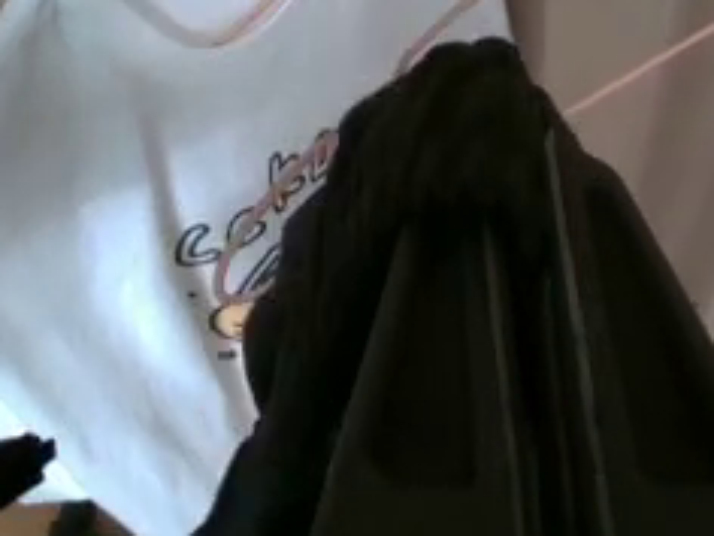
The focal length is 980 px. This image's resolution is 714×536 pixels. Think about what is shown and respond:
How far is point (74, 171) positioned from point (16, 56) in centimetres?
7.1

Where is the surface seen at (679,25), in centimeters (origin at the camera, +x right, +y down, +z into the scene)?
(24.6, -18.5, 72.2)

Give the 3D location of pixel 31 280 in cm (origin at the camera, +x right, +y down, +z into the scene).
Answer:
(-16.8, 0.5, 52.6)

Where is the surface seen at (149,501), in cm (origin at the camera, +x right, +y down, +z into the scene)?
(-14.2, 16.0, 70.2)

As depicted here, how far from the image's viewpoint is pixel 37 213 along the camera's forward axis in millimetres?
502

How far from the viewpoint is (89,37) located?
0.455m

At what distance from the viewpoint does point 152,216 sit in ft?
1.829

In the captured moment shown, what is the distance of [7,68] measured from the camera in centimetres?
44.5

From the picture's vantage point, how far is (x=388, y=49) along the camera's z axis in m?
0.583

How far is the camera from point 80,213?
1.696ft

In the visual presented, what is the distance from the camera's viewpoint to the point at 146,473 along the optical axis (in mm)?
697

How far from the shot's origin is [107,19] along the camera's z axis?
1.488 ft

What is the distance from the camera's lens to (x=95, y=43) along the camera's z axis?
45.8cm
